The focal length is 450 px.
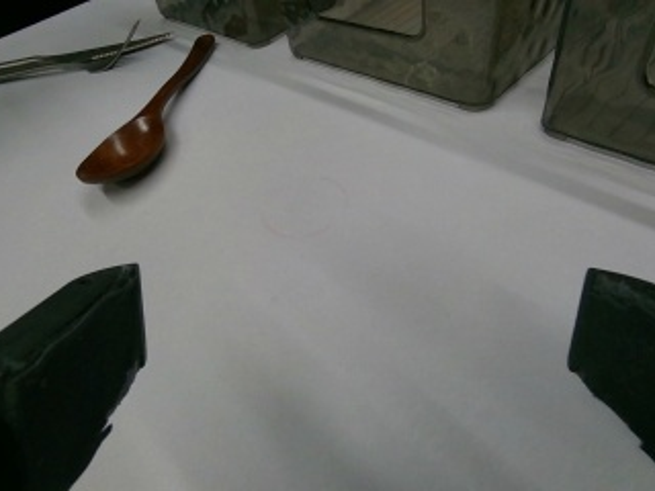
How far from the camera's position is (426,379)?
0.141 meters

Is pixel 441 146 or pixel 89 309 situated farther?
pixel 441 146

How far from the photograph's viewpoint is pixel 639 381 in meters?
0.071

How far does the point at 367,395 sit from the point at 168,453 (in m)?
0.066

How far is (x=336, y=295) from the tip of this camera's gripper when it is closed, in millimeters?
56

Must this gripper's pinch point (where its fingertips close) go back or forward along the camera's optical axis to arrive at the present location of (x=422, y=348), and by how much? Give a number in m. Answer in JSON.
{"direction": "forward", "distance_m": 0.035}

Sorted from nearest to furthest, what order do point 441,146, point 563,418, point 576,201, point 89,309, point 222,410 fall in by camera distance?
point 89,309, point 563,418, point 222,410, point 576,201, point 441,146

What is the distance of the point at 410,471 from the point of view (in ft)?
0.410

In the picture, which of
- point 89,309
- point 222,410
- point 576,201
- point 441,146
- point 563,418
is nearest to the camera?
point 89,309

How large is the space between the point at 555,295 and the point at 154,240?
16.8 centimetres

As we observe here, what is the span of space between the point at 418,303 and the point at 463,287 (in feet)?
0.056

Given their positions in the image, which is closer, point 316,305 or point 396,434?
point 396,434

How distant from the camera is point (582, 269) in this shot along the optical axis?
15.5cm

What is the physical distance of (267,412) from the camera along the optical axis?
14.4 centimetres

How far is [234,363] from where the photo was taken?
0.517 ft

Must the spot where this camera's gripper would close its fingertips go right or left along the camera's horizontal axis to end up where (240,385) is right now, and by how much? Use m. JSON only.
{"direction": "left", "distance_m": 0.034}

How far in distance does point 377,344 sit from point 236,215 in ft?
0.307

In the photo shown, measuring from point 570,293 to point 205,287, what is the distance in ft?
0.442

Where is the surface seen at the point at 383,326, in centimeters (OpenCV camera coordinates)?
(1.9, 2.8, 15.6)

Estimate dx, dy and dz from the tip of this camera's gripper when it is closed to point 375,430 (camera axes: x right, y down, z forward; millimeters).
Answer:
(10, 49, 21)

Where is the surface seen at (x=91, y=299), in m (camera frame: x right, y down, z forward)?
(-0.038, 0.009, 0.069)

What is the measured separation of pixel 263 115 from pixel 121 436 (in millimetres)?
181

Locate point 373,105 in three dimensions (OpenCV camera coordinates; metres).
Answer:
(0.025, -0.076, 0.241)

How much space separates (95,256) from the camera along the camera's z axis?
207 millimetres

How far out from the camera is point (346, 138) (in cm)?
22.8

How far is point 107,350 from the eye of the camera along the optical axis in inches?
2.81

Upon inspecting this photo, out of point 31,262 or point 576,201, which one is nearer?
point 576,201
